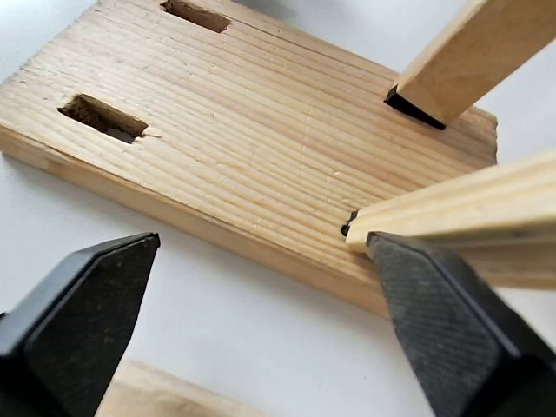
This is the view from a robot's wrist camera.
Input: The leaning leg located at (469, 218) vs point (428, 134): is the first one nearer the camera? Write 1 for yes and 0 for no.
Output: 1
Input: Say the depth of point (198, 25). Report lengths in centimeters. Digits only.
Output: 17.2
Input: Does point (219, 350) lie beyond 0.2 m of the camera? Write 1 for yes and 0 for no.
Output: 0
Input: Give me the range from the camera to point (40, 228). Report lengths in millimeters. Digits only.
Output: 121
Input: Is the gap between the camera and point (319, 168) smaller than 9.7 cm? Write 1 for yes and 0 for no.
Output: 0
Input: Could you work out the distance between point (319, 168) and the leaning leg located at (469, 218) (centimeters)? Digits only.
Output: 7.2
